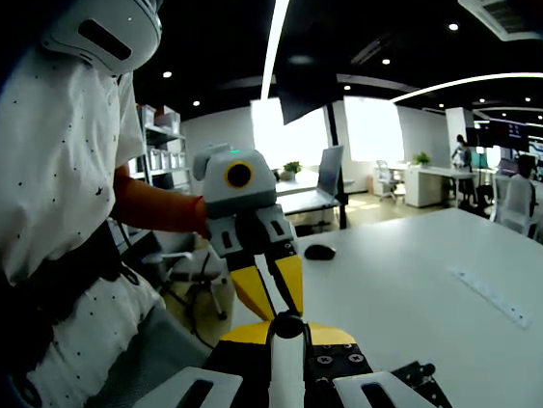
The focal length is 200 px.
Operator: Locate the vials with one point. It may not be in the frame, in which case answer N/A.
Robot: N/A
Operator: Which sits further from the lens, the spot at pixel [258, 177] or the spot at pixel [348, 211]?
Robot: The more distant is the spot at pixel [348, 211].
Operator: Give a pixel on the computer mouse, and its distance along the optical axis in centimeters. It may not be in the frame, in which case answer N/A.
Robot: [318, 253], 60.7 cm
